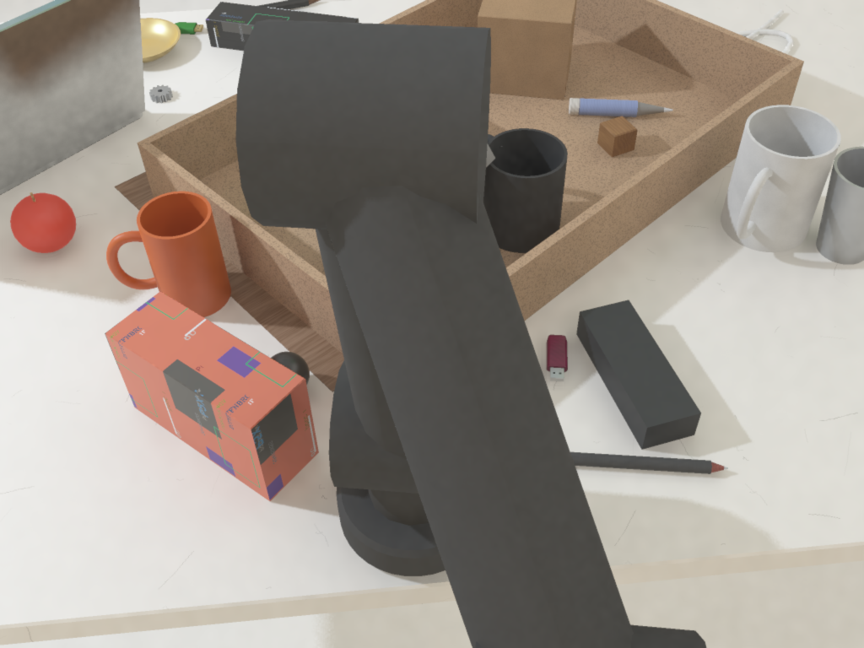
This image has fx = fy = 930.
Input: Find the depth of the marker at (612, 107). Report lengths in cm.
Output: 107.2 centimetres
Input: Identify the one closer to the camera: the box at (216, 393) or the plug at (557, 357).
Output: the box
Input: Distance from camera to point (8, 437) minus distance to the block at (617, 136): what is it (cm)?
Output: -22.3 centimetres
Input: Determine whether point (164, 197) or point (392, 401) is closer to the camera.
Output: point (392, 401)
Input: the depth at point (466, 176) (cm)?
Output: 37.2 centimetres
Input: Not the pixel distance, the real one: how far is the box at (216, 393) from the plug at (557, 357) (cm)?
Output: 30.3 centimetres
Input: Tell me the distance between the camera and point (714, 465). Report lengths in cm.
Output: 74.5 centimetres
